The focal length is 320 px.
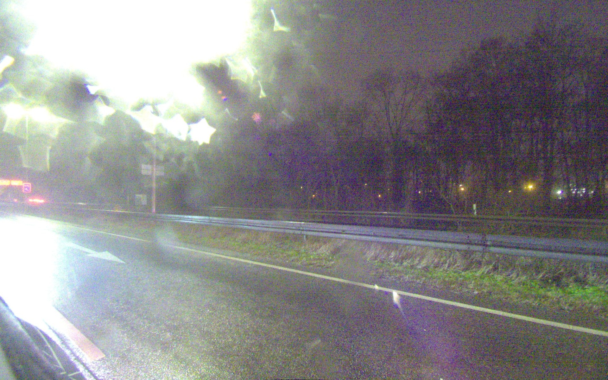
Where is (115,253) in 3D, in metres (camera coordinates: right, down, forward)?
(-4.89, 1.67, 8.40)

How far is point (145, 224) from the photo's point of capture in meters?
13.8

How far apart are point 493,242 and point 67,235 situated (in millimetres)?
14230

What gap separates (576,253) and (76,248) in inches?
447

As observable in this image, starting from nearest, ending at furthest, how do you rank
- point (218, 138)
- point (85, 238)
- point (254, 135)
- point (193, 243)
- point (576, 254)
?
point (576, 254) < point (193, 243) < point (85, 238) < point (218, 138) < point (254, 135)

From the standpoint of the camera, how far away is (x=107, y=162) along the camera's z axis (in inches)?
2486

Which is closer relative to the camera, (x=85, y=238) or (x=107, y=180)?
(x=85, y=238)

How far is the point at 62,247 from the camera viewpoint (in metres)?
9.48

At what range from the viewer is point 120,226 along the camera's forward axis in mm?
14704

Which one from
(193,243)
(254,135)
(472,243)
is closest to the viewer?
(472,243)

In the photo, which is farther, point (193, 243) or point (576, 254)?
point (193, 243)

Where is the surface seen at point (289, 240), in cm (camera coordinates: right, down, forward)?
(-27, 139, 879)

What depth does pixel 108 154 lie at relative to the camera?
63.9m

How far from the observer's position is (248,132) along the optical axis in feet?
155

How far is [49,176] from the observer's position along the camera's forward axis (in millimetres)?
34415

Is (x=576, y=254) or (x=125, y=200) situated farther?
(x=125, y=200)

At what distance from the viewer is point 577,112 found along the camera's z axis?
34356 mm

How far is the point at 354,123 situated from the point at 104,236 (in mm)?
19002

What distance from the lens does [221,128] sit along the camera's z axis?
40.0 meters

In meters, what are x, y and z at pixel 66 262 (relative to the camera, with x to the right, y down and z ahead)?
(-5.24, 1.62, 7.12)

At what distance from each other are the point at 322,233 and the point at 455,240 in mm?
2865

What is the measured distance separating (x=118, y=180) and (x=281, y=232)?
55.9 metres

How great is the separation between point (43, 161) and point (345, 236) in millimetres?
39491
